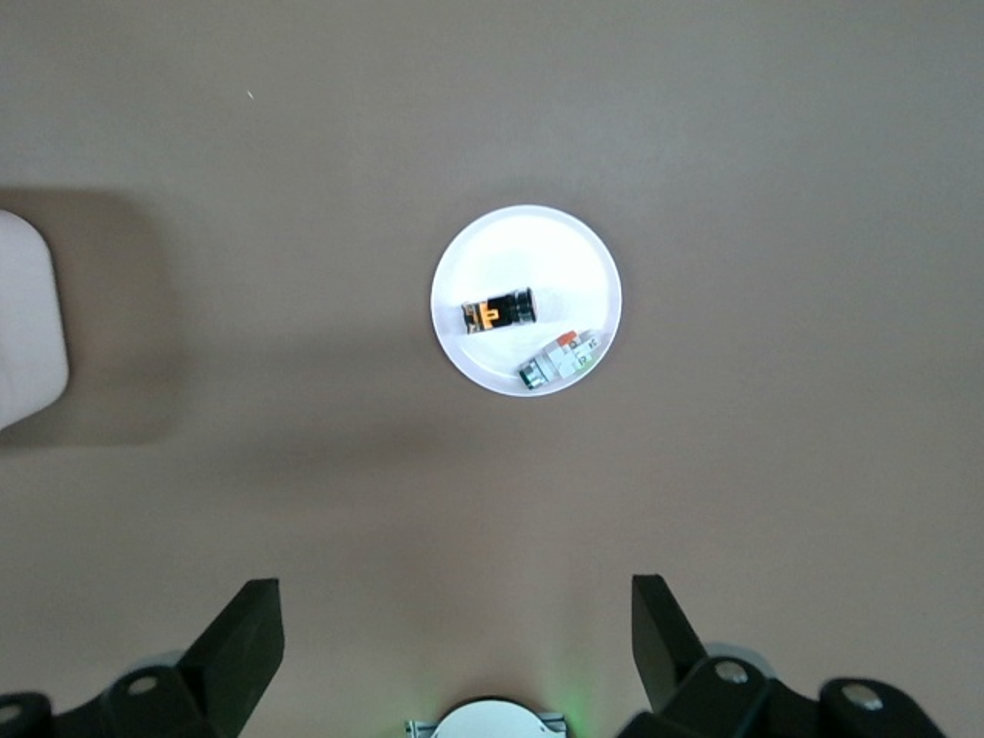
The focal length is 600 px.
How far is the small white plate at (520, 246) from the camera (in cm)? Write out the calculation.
Physical span ~ 18.5 cm
Edge pixels: (525, 205), (525, 395)
Apparent span = 395 - 205 = 190 px
Depth = focal length * physical span / apparent span = 600 * 18.5 / 190 = 58.4 cm
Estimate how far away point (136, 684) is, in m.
0.10
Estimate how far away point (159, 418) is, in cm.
61.5
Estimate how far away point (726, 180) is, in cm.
56.9
